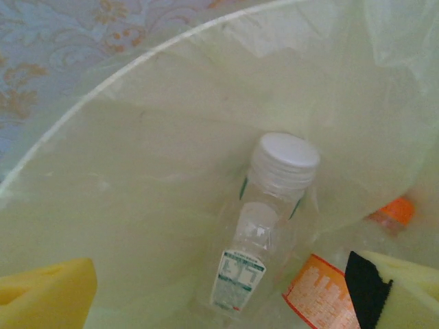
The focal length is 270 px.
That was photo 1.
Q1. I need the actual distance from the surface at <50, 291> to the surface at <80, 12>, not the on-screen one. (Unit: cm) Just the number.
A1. 29.1

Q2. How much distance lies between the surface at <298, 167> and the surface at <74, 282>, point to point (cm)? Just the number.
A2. 12.6

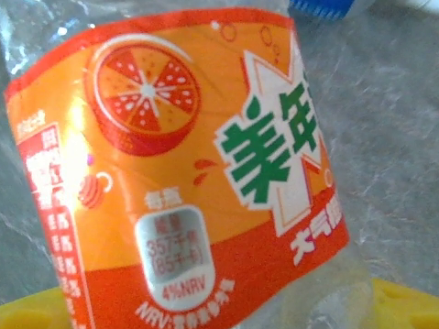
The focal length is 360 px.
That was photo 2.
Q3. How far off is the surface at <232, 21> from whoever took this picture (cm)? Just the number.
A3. 6.2

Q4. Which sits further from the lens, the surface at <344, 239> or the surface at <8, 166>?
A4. surface at <8, 166>

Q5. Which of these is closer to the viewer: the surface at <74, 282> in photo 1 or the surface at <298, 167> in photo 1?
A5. surface at <74, 282> in photo 1

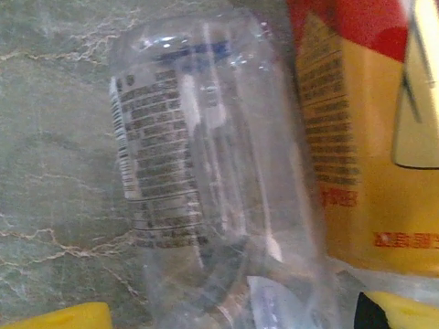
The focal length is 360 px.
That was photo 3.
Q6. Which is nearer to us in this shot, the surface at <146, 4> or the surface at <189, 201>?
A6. surface at <189, 201>

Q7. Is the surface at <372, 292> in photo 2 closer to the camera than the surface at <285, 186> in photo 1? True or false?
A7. True.

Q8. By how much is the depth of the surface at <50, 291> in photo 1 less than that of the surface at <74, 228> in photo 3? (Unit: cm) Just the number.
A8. 5.5

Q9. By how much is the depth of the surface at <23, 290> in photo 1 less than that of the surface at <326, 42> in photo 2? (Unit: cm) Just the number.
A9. 10.5

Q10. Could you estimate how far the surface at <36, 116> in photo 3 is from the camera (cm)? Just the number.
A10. 12.4

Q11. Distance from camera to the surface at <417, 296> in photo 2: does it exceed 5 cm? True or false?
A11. True.

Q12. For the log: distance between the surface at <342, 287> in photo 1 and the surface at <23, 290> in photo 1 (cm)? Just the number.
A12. 18.9

